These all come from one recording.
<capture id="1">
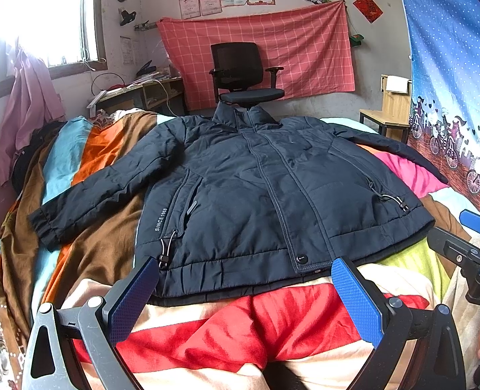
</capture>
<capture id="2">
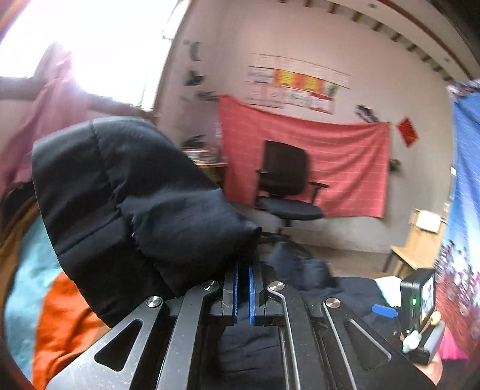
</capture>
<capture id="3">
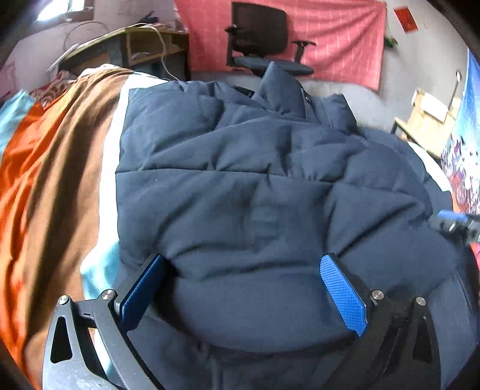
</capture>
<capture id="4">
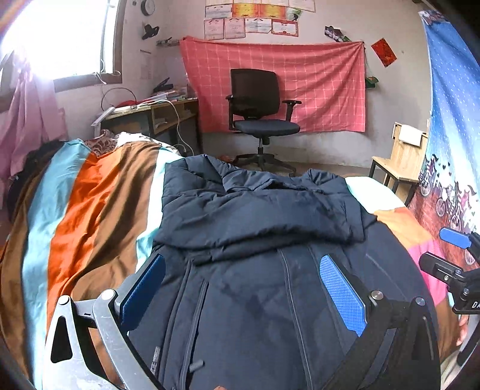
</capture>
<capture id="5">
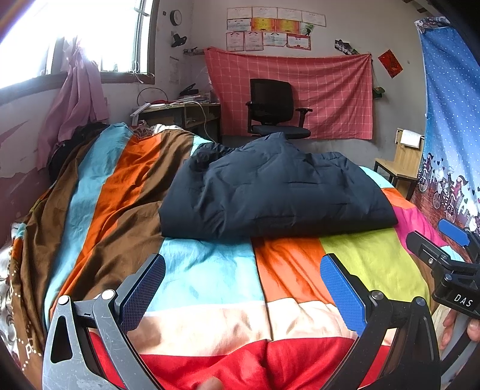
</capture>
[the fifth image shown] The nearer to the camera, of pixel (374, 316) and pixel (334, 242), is pixel (374, 316).
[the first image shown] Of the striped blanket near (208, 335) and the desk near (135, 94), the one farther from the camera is the desk.
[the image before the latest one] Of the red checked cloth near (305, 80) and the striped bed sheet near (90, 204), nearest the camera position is the striped bed sheet.
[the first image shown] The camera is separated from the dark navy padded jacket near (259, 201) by 295 millimetres.
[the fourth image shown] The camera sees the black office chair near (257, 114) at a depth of 1527 millimetres.
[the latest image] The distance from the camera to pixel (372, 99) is 1495 millimetres.
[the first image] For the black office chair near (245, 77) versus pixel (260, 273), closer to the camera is pixel (260, 273).
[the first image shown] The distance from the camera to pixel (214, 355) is 155 millimetres.
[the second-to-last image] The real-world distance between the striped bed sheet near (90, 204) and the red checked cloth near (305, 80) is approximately 1898 millimetres.
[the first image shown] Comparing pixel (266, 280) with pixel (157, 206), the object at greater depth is pixel (157, 206).
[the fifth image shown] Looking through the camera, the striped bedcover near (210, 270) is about 294 millimetres away.
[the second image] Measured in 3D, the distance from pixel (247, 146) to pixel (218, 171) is 402 millimetres.
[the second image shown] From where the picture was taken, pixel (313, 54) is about 1454 millimetres away.
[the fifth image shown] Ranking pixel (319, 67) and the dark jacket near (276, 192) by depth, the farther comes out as pixel (319, 67).
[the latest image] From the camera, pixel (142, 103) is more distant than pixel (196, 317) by 798 millimetres.
